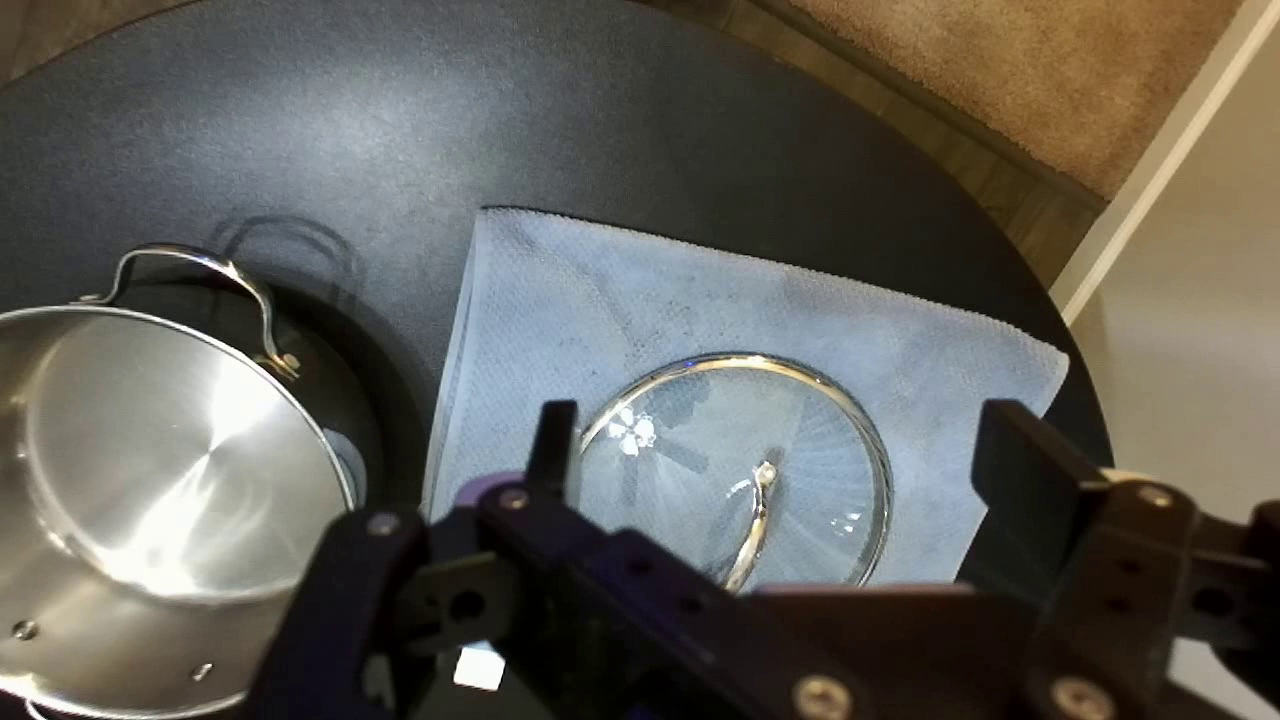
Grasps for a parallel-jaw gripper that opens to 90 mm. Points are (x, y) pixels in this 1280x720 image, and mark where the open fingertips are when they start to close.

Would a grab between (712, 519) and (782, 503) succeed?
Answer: Yes

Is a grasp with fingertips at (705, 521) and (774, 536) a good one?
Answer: Yes

